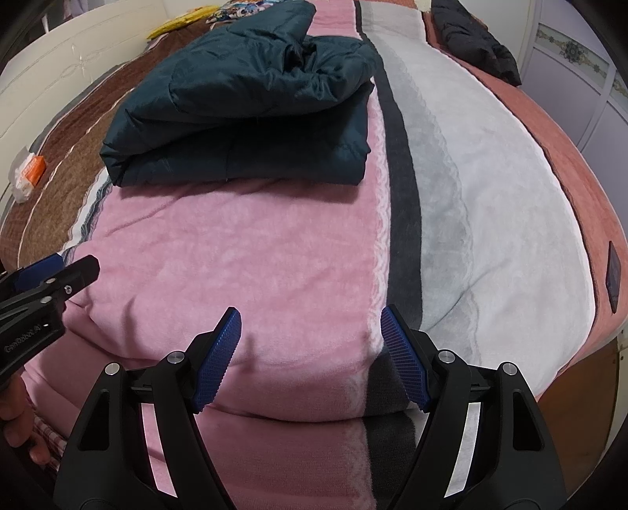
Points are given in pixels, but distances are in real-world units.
[request] How far is the spot at pixel x=216, y=283 to the spot at pixel x=258, y=106?
[reply] 137 millimeters
[request] Which is further off, the spot at pixel x=236, y=101 or the spot at pixel x=216, y=283?
[reply] the spot at pixel x=216, y=283
[request] How far back from the lens is the spot at pixel x=258, y=106?
[reply] 139 millimeters
